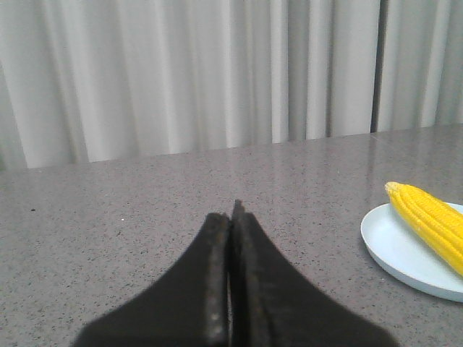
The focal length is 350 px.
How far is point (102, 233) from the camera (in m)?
0.503
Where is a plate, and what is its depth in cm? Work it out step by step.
Pixel: (399, 251)
Edge pixels: (365, 215), (449, 299)
Span in the image = sqrt((449 - 365)^2 + (299 - 215)^2) = 119 px
Actual span ≈ 13.6 cm
Depth = focal length * actual span / span in the image = 350 * 13.6 / 119 = 40.0 cm
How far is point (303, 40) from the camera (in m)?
0.783
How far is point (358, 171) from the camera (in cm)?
64.6
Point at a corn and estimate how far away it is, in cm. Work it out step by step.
Pixel: (436, 222)
Edge pixels: (419, 235), (447, 205)
Span in the image = sqrt((447 - 419)^2 + (235 - 205)^2) = 41 px
Actual span ≈ 5.0 cm
Depth = focal length * actual span / span in the image = 350 * 5.0 / 41 = 42.7 cm
